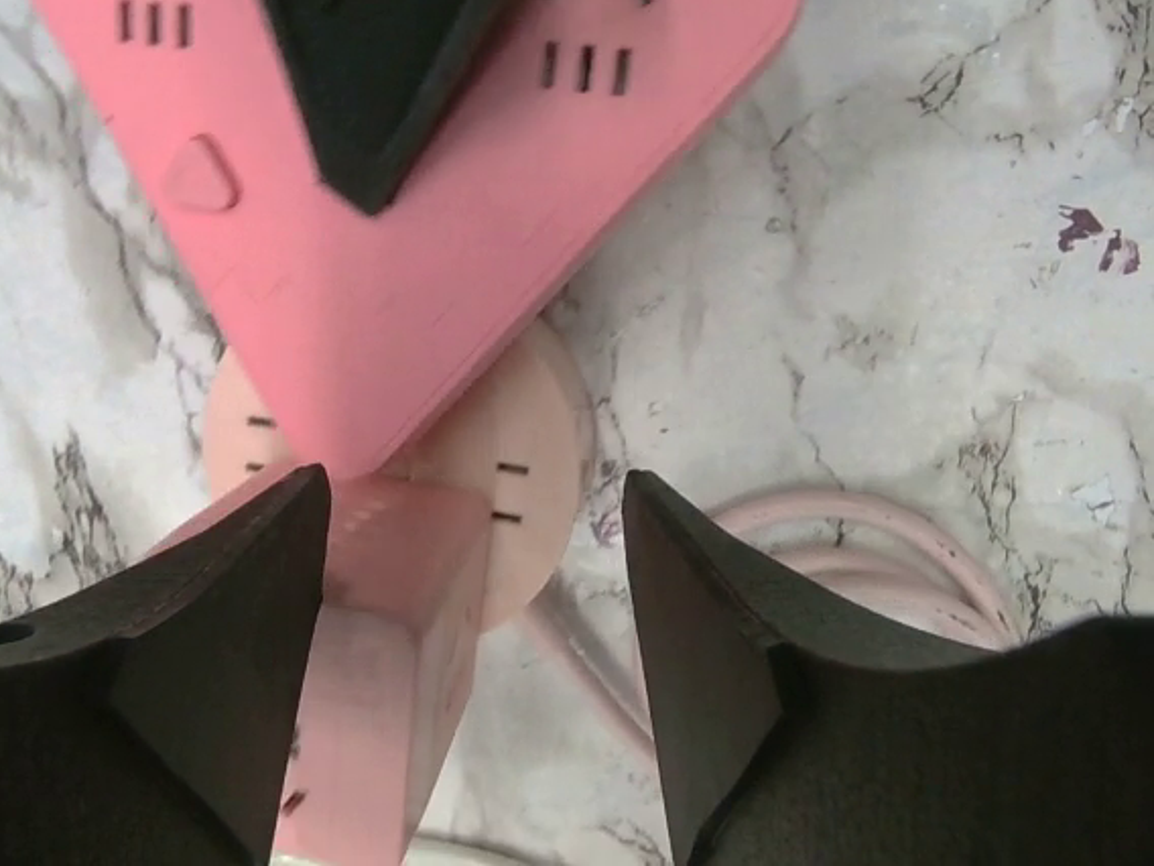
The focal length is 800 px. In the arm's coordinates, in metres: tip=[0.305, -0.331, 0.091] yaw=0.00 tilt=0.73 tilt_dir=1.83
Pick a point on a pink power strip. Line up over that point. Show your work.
Pink power strip: at (362, 322)
Spot straight below the gripper: (524, 435)
Error right in the picture ≈ -0.025 m
Error up in the picture ≈ 0.030 m
Picture right, in the arm's axes = (cos(yaw), sin(yaw)) = (cos(0.00), sin(0.00)) = (1.000, 0.000)
Picture up, in the arm's axes = (-sin(yaw), cos(yaw)) = (0.000, 1.000)
Move = error right × picture right + error up × picture up = -0.025 × (1.000, 0.000) + 0.030 × (0.000, 1.000) = (-0.025, 0.030) m
Target = tip + move = (0.305, -0.331) + (-0.025, 0.030) = (0.280, -0.301) m
Distance to move = √((-0.025)² + 0.030²) = 0.039 m
Lined up before moving (within 0.02 m)? 0.039 ≥ 0.02, so no
